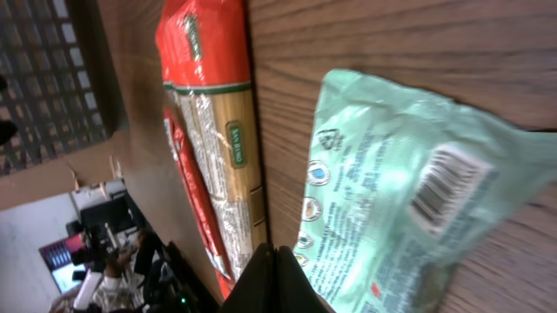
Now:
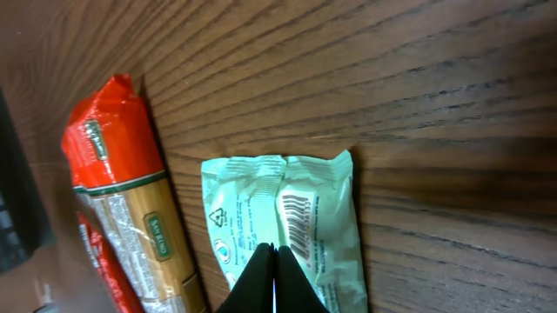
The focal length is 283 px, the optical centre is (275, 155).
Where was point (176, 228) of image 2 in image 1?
[253, 141]
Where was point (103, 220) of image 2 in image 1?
[188, 119]
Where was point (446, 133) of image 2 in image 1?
out of view
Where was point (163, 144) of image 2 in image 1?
[254, 55]
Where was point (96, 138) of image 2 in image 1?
[192, 35]
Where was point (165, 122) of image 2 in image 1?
[263, 30]
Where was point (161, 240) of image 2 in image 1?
[238, 149]
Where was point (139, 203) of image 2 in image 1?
[224, 110]
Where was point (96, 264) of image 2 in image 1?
[175, 157]
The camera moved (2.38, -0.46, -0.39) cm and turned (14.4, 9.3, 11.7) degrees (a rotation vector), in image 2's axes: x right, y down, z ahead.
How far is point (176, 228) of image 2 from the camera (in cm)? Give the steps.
Match in image 1: (253, 141)
Lens distortion: small
Corrected for the turn = (253, 141) rotated by (-14.4, -9.3, -11.7) degrees = (210, 223)
Parallax in x = 210 - 176 = 34 px
Pixels from centre = 210 - 275 = -65 px
Depth = (focal length * move right - pixels from centre * move ahead) / parallax = (283 * 2.38 - (-65) * (-0.39)) / 34 = (673.54 - 25.35) / 34 = 648.19 / 34 = 19.1 cm
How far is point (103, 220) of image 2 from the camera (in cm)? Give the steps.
Match in image 1: (188, 119)
Lens distortion: small
Corrected for the turn = (188, 119) rotated by (-14.4, -9.3, -11.7) degrees = (135, 215)
Parallax in x = 135 - 103 = 32 px
Pixels from centre = 135 - 275 = -140 px
Depth = (focal length * move right - pixels from centre * move ahead) / parallax = (283 * 2.38 - (-140) * (-0.39)) / 32 = (673.54 - 54.6) / 32 = 618.94 / 32 = 19.3 cm
